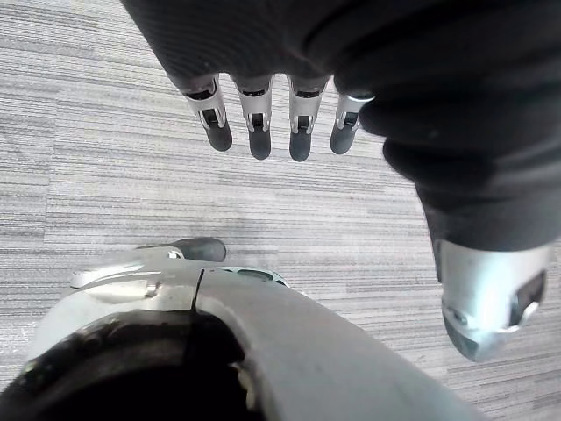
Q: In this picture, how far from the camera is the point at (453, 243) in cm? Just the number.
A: 7.7
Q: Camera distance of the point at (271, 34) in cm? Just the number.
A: 6.8
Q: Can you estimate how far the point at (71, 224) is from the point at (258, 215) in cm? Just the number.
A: 37.6
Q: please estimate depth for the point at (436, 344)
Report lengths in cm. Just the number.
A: 76.3
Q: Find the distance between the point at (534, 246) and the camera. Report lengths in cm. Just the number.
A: 6.8
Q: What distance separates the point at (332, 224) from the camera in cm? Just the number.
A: 68.0
